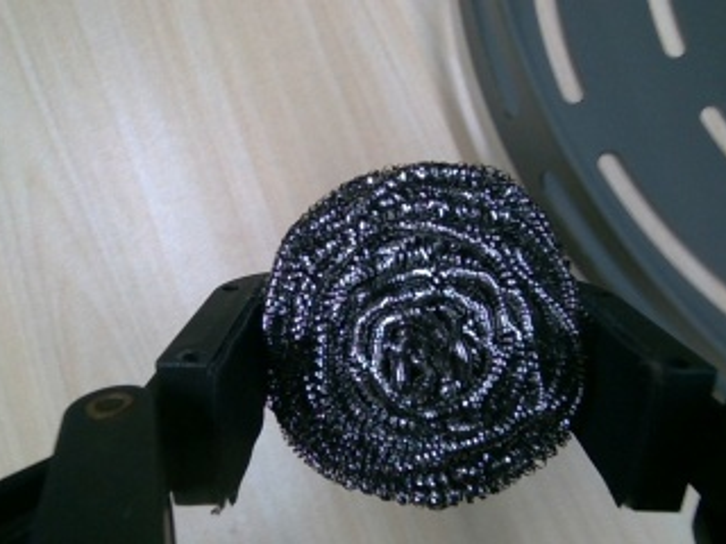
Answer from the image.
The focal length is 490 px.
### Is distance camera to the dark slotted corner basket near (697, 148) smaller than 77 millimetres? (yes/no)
No

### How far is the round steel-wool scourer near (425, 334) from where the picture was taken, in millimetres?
76

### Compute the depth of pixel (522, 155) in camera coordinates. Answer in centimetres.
17.6

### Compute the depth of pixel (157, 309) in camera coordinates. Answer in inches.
7.0

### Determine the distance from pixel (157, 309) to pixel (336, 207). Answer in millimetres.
123

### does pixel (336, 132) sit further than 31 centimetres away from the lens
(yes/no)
No

